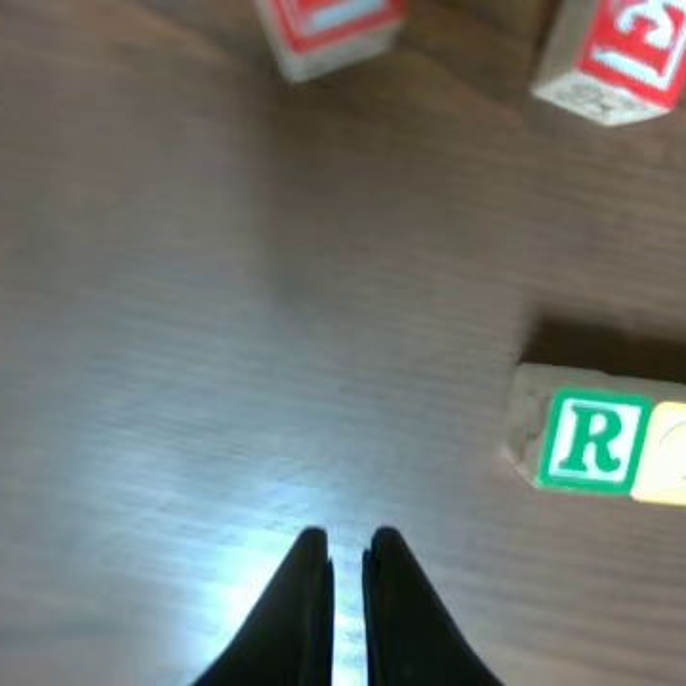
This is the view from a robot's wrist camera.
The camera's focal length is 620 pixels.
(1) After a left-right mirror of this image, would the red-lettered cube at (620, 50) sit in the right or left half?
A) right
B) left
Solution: B
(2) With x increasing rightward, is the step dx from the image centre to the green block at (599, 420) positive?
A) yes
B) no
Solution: A
